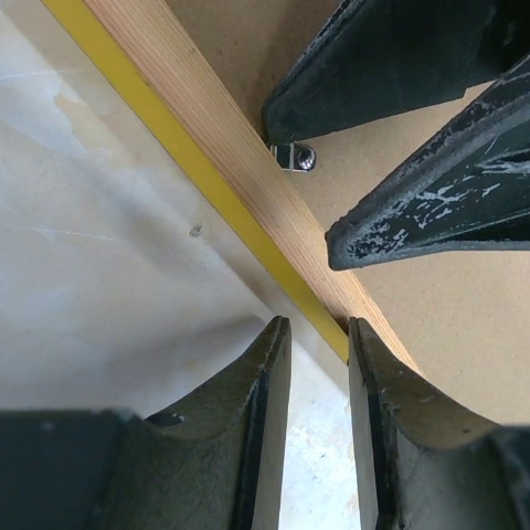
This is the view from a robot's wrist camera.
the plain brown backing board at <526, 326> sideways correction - 11 centimeters to the right
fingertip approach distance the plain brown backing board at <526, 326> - 5 centimeters
